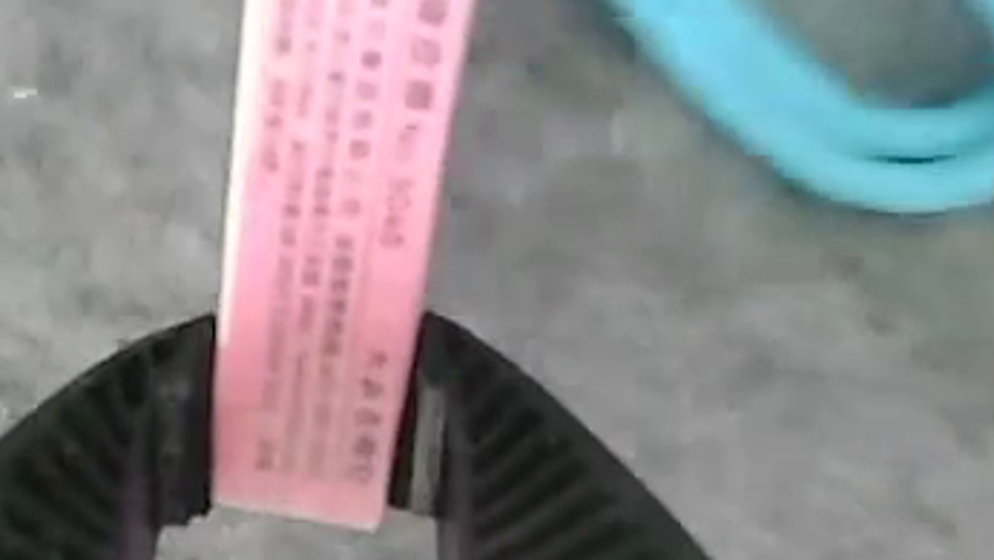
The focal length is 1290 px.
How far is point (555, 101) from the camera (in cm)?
14.2
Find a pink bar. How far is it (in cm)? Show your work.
Location: (328, 213)
Edge pixels: (230, 146), (444, 168)
Span in the image = sqrt((444 - 230)^2 + (168 - 146)^2) = 215 px
Real span ≈ 1.8 cm
Depth = focal length * real span / span in the image = 1290 * 1.8 / 215 = 10.8 cm
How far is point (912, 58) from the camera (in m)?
0.14
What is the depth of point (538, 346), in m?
0.15
